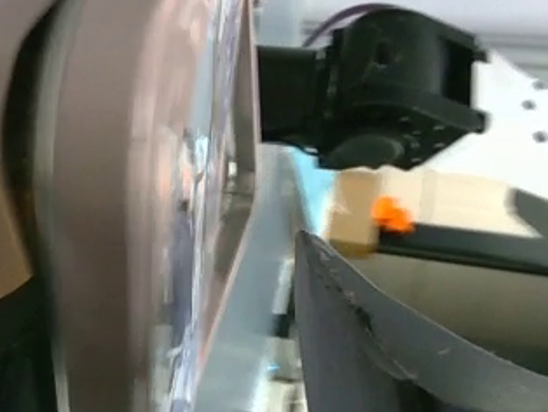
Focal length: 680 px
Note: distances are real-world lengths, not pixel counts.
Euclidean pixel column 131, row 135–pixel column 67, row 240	18 mm
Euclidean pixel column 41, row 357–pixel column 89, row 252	16 mm
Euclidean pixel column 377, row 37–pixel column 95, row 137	323 mm
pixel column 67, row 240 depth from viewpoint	91 mm
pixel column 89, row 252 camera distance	93 mm
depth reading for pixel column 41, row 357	91 mm
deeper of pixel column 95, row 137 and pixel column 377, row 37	pixel column 377, row 37
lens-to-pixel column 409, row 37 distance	387 mm
